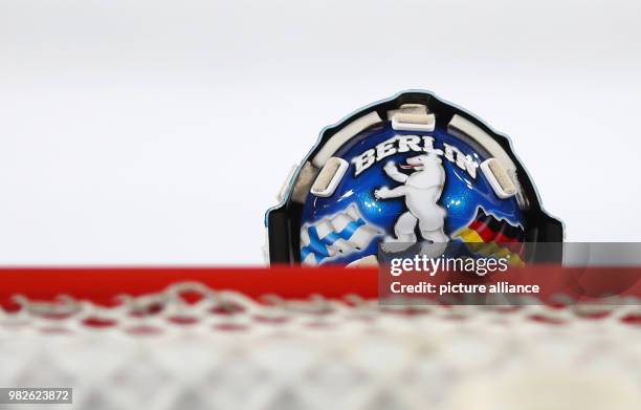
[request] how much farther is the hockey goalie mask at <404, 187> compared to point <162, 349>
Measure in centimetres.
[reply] 25.6 cm
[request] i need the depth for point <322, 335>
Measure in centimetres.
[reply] 66.3 cm
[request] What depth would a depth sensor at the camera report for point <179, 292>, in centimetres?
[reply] 68.2 cm
